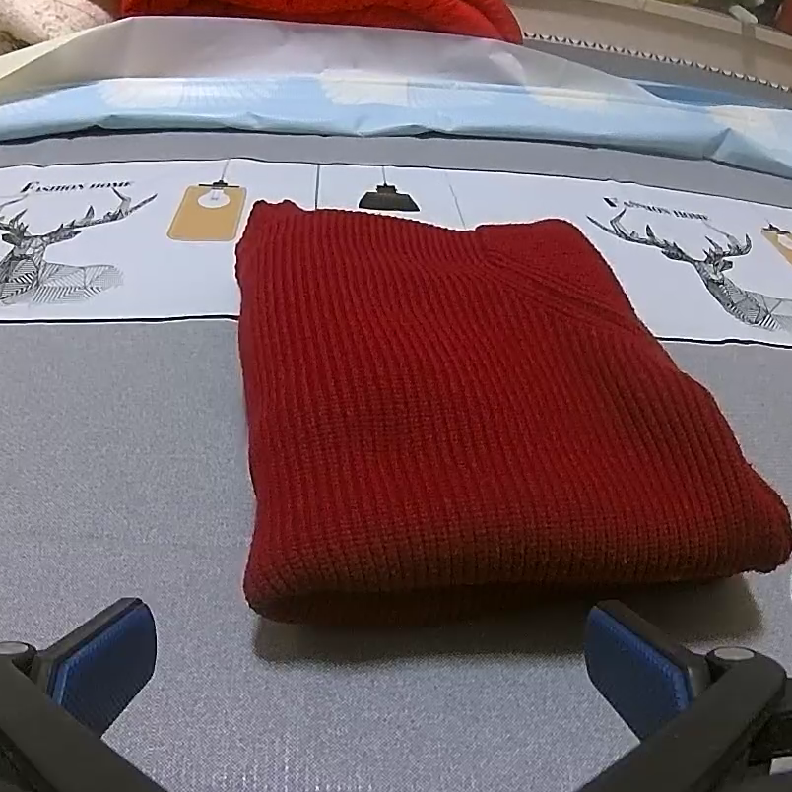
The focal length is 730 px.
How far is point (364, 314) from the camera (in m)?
0.362
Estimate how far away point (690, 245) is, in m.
0.677
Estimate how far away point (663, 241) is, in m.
0.673
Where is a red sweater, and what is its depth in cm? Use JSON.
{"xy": [463, 415], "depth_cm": 31.5}
